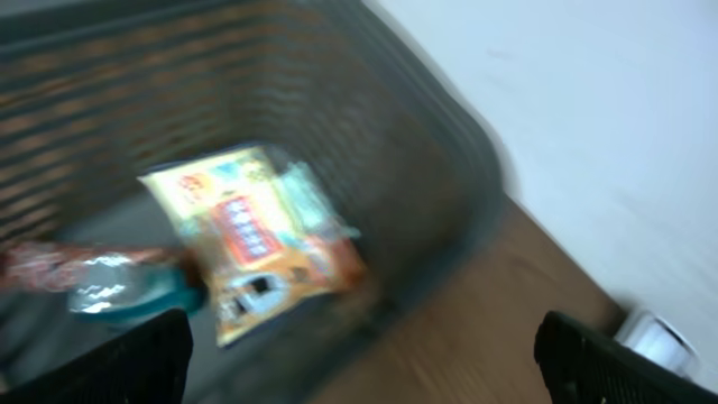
how far is the reddish packet at (33, 264) off the gripper centerline, left or right? No need to be exact. Answer in a sentence. Answer: The off-center distance of the reddish packet at (33, 264) from the gripper centerline is 32 cm left.
Determine how far the end effector tips are from the pale green packet at (305, 187). No need to be exact. Answer in a sentence. Answer: The straight-line distance between the gripper tips and the pale green packet at (305, 187) is 39 cm.
How far is the reddish packet at (33, 264) beyond where the jaws currently end, along the gripper axis? No need to be exact. Answer in a sentence. Answer: To be level with the reddish packet at (33, 264), the gripper must still advance 22 cm.
